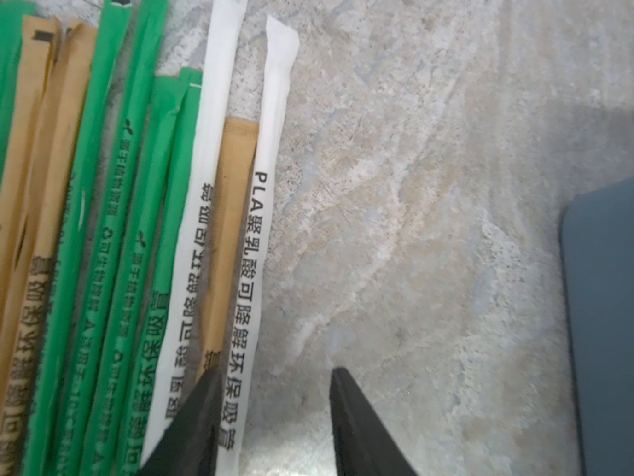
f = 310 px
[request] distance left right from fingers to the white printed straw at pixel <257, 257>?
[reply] 0.8 centimeters to the left
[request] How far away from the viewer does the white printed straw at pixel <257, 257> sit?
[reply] 11.7 centimeters
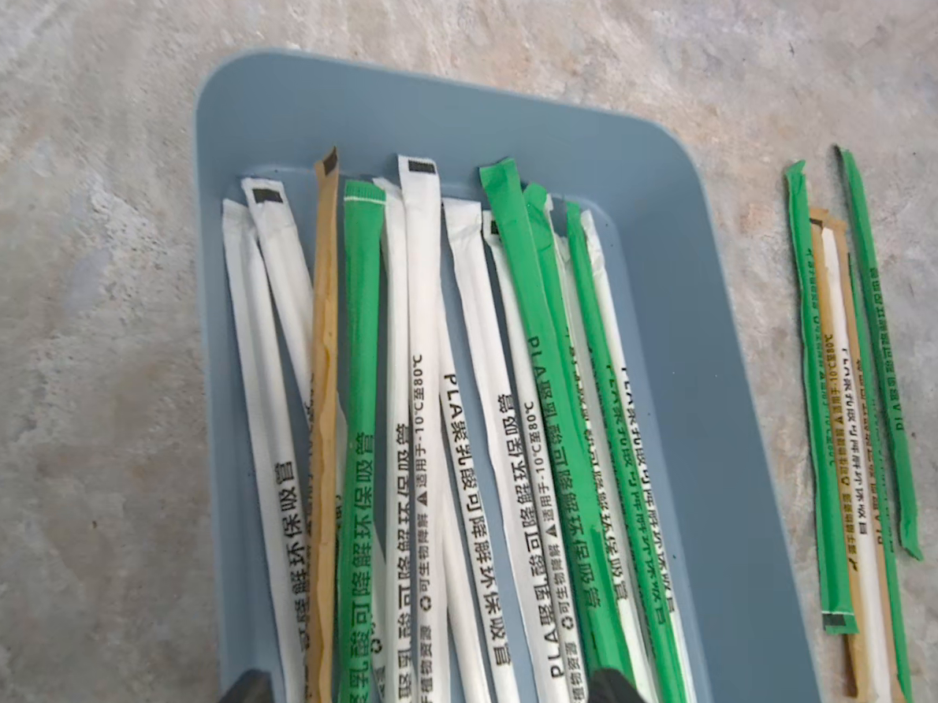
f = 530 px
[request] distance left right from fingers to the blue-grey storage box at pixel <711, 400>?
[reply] 10.6 centimeters to the right
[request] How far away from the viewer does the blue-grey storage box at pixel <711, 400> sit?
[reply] 20.5 centimeters
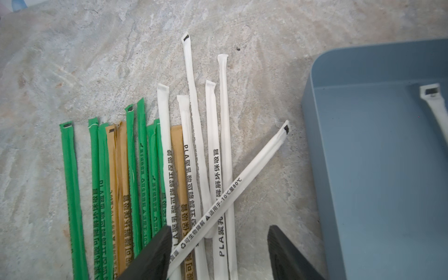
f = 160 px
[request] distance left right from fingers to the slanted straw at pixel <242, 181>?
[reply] 1.9 centimeters to the right
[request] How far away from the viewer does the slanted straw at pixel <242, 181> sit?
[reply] 14.3 centimeters
